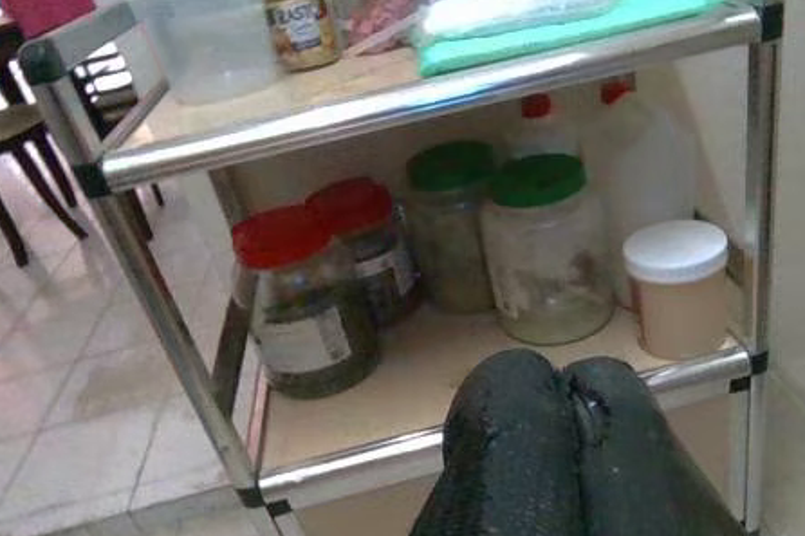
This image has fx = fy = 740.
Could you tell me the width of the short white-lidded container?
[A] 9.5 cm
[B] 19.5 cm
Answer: A
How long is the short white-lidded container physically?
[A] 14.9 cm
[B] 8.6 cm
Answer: A
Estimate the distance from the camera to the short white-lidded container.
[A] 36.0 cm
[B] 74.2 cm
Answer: B
